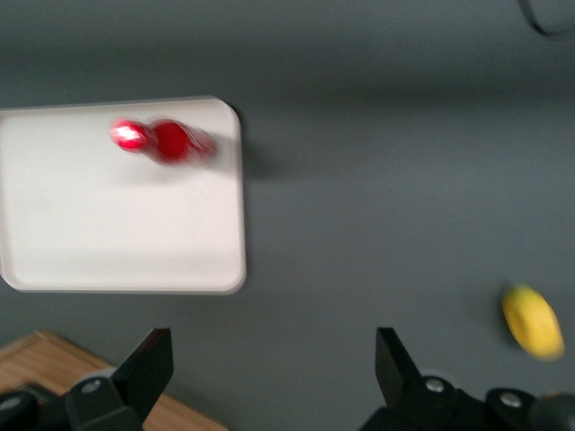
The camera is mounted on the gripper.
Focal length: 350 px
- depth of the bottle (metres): 0.349
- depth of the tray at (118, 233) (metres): 0.503
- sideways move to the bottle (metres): left by 0.118
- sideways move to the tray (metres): left by 0.245
